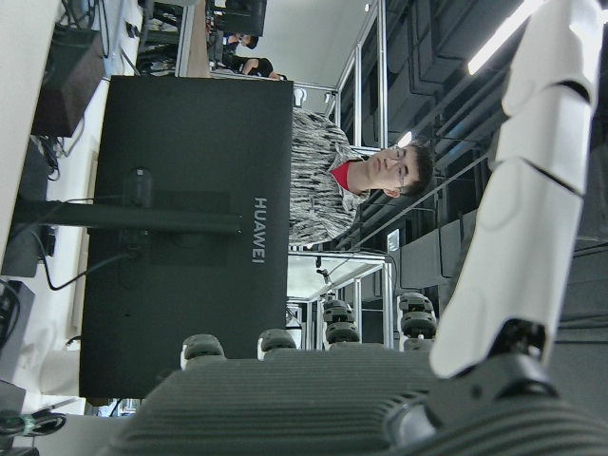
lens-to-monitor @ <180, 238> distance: 2.3 ft
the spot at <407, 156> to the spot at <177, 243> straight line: 3.6 ft
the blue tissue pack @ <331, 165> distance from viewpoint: can't see any blue tissue pack
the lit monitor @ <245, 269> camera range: can't see any lit monitor
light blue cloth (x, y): not in frame
